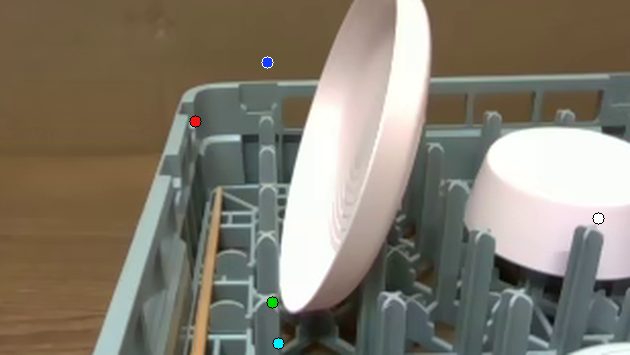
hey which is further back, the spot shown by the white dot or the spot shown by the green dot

spot shown by the white dot

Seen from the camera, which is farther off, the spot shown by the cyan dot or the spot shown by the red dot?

spot shown by the red dot

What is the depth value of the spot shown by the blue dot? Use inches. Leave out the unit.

23.7

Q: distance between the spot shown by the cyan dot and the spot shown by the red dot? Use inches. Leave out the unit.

8.7

